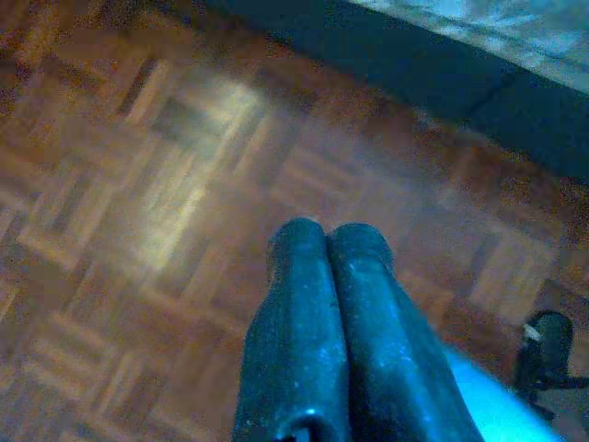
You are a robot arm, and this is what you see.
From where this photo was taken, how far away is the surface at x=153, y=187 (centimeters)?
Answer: Approximately 66.9 cm.
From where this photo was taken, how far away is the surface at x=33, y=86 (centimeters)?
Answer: Approximately 68.8 cm.
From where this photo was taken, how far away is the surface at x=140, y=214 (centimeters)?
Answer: Approximately 66.7 cm.
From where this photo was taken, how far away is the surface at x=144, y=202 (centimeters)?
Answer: Approximately 66.8 cm.
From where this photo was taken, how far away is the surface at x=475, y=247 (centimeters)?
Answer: Approximately 64.4 cm.
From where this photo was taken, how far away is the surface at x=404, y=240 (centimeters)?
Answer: Approximately 65.0 cm.
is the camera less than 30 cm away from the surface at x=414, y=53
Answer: Nope.
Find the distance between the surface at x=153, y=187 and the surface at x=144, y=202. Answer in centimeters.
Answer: Approximately 3.1 cm.
